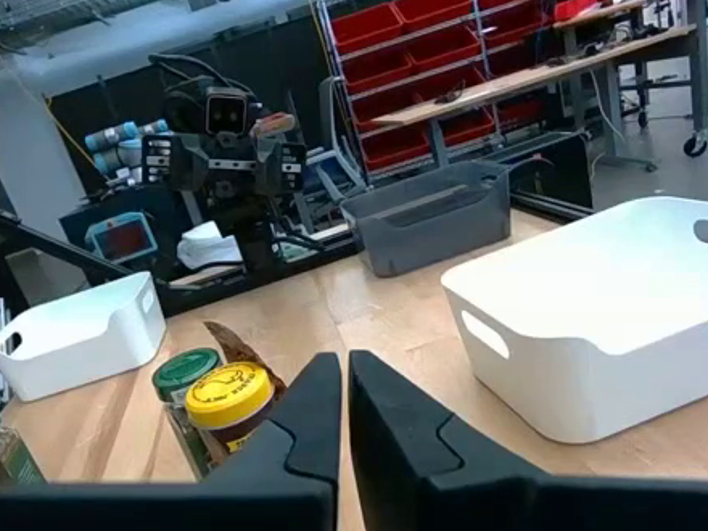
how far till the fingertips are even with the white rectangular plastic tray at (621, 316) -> about 280 millimetres
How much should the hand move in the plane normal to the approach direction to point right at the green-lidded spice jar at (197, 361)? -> left by 70 millimetres / down by 107 millimetres
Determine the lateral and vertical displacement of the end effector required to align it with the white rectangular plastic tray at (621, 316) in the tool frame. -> right by 252 millimetres / down by 114 millimetres
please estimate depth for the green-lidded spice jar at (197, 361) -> about 329 millimetres
